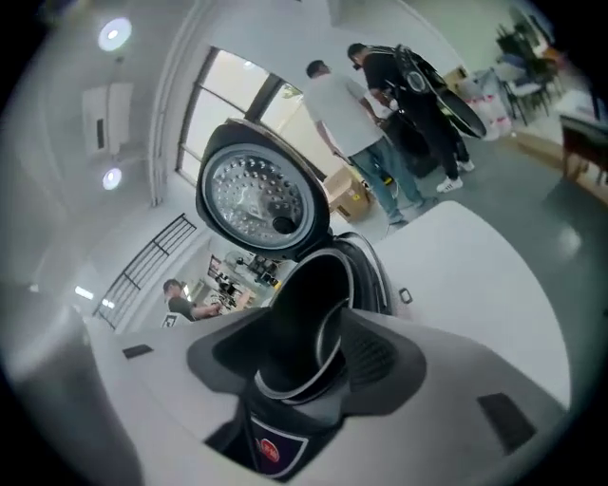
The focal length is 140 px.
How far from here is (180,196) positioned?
3.56m

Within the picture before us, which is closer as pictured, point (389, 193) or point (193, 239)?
point (389, 193)

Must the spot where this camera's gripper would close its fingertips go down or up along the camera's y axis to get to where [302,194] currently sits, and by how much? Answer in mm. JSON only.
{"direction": "up", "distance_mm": 130}

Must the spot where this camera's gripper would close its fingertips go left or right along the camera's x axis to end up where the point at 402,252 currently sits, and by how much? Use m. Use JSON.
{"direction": "right", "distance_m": 0.257}

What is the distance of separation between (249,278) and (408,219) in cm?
468.8

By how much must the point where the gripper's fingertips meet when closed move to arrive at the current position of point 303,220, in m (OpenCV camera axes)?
(0.005, -0.090, 0.163)

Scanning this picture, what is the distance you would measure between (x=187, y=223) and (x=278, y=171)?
18.078 ft

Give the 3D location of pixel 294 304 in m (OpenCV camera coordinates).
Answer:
(-0.021, 0.127, 0.272)

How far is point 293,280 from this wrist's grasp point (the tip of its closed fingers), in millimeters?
170

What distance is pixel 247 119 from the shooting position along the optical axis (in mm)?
2200

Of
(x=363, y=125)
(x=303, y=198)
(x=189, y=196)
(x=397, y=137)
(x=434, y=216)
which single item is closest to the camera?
(x=303, y=198)

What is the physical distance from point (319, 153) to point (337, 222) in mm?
1367

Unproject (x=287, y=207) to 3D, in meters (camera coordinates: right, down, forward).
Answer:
(-0.033, -0.062, 0.265)

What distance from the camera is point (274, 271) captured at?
4.27 metres

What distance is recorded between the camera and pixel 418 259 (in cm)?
27.2

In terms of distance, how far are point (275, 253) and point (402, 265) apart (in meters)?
0.30

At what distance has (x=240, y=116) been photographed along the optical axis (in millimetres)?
2182

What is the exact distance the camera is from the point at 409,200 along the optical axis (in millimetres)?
1248

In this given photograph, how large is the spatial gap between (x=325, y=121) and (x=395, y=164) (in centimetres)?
71.8

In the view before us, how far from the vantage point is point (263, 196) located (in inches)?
10.13

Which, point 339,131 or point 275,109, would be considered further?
point 275,109

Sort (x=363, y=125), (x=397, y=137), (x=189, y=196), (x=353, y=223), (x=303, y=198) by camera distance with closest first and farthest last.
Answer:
(x=303, y=198) → (x=363, y=125) → (x=397, y=137) → (x=353, y=223) → (x=189, y=196)

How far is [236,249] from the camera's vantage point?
4.52m

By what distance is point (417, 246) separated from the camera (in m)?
0.29

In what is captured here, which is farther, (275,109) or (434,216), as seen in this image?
(275,109)

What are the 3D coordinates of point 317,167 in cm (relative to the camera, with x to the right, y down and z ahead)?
(25.5, -142.5, 262.8)

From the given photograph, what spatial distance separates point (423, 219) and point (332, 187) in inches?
85.60
